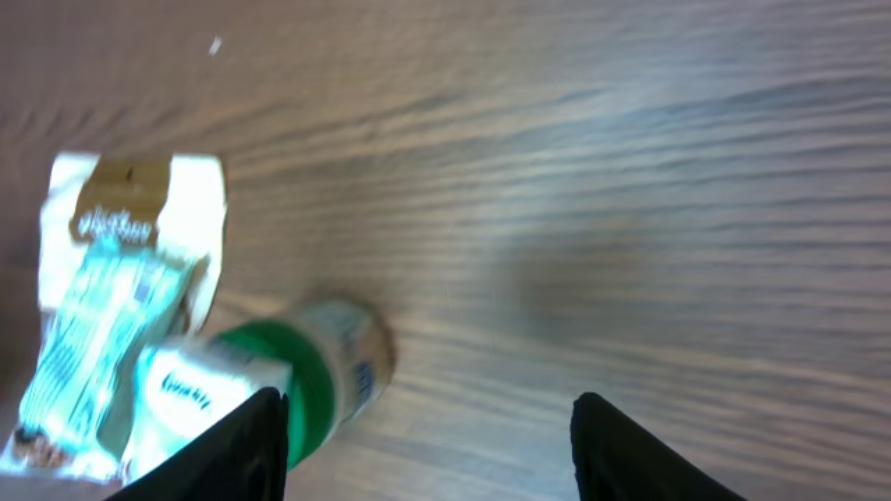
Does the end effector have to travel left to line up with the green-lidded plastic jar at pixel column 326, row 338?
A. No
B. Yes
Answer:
B. Yes
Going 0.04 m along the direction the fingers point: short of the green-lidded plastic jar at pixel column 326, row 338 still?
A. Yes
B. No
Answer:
A. Yes
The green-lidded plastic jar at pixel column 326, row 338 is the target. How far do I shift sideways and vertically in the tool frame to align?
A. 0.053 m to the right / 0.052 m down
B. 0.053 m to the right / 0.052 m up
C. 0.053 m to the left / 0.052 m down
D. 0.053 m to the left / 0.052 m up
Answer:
C. 0.053 m to the left / 0.052 m down
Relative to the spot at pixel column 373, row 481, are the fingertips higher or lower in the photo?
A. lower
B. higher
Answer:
B. higher
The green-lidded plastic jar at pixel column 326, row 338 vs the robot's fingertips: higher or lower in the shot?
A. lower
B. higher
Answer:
B. higher
